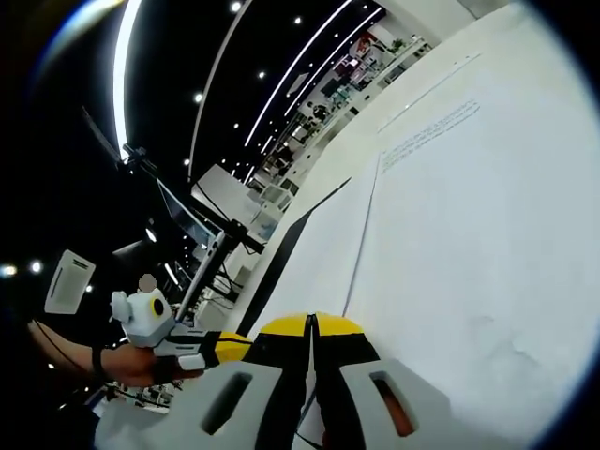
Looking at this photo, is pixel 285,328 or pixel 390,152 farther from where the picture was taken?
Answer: Pixel 390,152
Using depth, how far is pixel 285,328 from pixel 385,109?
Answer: Approximately 55.3 cm
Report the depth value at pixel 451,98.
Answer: Approximately 16.5 cm
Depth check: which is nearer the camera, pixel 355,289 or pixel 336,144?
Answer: Pixel 355,289
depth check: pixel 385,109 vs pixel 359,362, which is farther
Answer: Pixel 385,109
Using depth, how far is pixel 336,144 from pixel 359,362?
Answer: Approximately 79.8 cm
